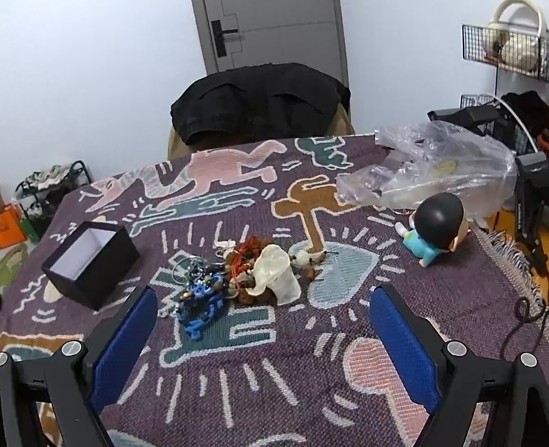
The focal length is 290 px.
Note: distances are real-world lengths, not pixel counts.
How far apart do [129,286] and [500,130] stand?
70.2 centimetres

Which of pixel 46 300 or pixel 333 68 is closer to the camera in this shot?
pixel 46 300

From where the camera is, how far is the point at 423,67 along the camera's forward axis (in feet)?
2.957

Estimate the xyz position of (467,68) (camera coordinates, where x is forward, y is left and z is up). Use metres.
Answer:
(0.668, -0.620, 0.475)

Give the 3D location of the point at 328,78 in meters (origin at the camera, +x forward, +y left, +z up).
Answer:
(0.739, -0.158, 0.408)

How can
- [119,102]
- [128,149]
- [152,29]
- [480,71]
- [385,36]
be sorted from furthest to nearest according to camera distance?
[128,149] > [119,102] > [152,29] > [385,36] > [480,71]

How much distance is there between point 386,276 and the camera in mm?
315

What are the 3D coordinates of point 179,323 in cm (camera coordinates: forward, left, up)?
(30.1, 10.6, -11.3)

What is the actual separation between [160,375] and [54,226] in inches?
18.51

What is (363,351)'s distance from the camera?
9.61 inches

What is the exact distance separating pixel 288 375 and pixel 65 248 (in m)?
0.369

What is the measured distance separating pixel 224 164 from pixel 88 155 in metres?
1.665

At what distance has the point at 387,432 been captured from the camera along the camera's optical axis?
18.0cm

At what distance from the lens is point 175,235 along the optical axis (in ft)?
1.416

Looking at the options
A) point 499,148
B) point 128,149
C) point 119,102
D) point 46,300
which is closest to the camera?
point 499,148

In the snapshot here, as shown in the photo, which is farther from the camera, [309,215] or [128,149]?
[128,149]

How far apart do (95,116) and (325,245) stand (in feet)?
6.059

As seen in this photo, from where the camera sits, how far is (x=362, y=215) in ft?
1.341

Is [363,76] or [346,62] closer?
[363,76]

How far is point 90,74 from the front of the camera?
137.0cm

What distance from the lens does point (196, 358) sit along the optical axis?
26.2 centimetres

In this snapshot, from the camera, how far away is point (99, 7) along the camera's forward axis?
44.59 inches

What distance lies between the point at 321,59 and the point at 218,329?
5.788 feet
